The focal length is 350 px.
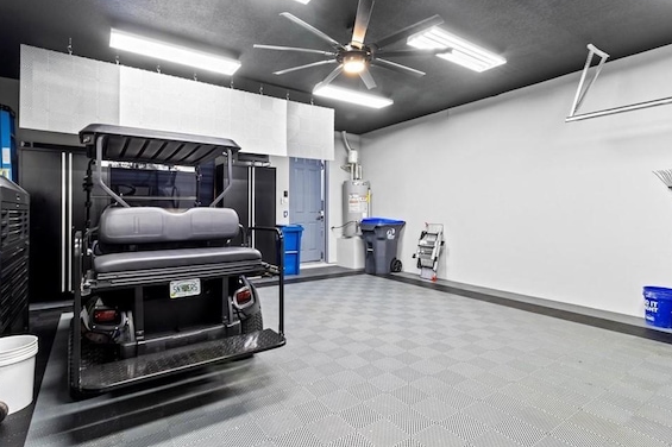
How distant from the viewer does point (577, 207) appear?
4731 mm

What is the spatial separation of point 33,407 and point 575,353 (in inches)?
162

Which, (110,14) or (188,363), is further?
(110,14)

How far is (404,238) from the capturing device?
7547 millimetres

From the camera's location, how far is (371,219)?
7.44 metres

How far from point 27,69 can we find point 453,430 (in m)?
5.44

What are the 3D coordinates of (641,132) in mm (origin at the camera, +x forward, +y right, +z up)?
(4129, 3681, 1096)

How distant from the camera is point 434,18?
9.49ft

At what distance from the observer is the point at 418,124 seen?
23.7 feet

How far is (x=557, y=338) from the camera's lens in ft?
11.4

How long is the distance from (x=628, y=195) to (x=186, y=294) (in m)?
5.02

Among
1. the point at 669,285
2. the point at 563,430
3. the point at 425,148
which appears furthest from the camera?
the point at 425,148

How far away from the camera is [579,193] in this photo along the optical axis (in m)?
4.71

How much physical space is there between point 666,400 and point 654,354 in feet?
3.21

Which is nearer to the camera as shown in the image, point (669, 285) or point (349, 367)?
point (349, 367)

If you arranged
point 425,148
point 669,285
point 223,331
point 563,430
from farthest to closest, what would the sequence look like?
point 425,148 → point 669,285 → point 223,331 → point 563,430

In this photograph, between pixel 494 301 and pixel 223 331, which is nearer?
pixel 223 331

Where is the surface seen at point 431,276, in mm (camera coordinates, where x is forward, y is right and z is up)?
(6642, 1808, -997)

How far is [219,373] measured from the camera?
2.77 meters

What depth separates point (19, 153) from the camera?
15.3 feet

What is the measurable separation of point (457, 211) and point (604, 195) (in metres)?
2.34

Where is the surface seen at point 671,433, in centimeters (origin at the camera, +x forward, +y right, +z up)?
(195, 190, -119)

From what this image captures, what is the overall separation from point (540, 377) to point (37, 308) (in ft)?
18.6
